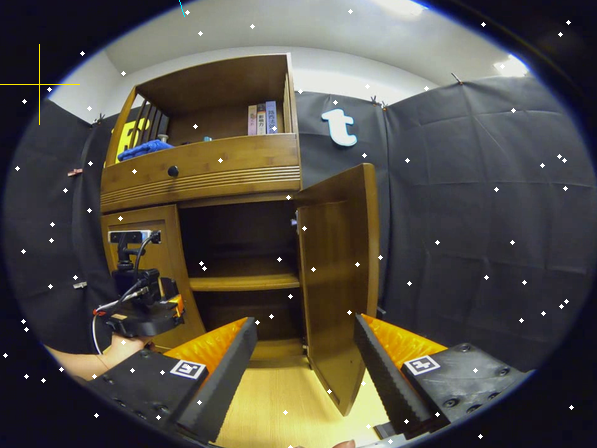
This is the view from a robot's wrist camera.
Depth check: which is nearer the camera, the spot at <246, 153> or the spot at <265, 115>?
spot at <246, 153>
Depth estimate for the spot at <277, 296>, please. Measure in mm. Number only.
835
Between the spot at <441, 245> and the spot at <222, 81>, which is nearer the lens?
spot at <222, 81>
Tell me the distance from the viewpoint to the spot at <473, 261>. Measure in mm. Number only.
622
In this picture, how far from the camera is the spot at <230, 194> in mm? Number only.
404
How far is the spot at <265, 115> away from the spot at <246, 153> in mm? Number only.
341
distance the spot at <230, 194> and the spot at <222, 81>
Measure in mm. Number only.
560
